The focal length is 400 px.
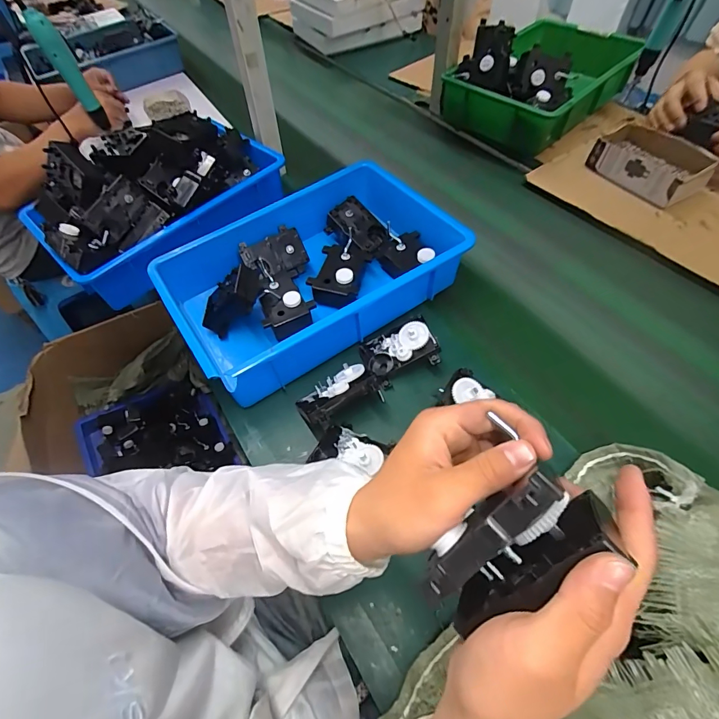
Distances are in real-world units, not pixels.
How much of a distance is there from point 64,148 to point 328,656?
838 mm

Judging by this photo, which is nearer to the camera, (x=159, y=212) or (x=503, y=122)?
(x=159, y=212)

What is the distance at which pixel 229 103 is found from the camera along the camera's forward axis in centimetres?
123.3

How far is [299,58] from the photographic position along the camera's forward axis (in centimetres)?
125.0

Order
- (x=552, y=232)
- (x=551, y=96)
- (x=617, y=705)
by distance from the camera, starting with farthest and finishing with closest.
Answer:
(x=551, y=96), (x=552, y=232), (x=617, y=705)

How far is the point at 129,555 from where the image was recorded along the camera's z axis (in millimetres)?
298

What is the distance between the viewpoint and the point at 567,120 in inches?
31.41

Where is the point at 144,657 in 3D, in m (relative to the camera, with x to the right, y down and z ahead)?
(-0.146, 0.201, 0.266)

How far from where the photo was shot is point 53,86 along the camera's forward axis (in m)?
0.850

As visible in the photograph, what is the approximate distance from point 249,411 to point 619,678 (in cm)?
44.9

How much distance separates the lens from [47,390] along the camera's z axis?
1041mm

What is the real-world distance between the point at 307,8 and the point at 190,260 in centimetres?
100.9

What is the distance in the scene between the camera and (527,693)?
0.190m

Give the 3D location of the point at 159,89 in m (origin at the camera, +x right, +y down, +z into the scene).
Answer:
(-0.544, -0.735, 1.041)

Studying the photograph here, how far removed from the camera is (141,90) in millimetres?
1041

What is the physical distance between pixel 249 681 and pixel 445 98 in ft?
3.505

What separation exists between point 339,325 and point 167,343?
0.848 meters

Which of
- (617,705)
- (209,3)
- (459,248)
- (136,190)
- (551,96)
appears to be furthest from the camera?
(209,3)

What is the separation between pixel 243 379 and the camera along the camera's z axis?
0.491 m

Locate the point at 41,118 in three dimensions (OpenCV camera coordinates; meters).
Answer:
(-0.790, -0.601, 0.933)

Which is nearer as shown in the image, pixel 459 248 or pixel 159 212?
pixel 459 248

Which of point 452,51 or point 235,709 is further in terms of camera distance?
point 452,51

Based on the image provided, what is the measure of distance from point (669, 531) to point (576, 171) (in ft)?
2.158
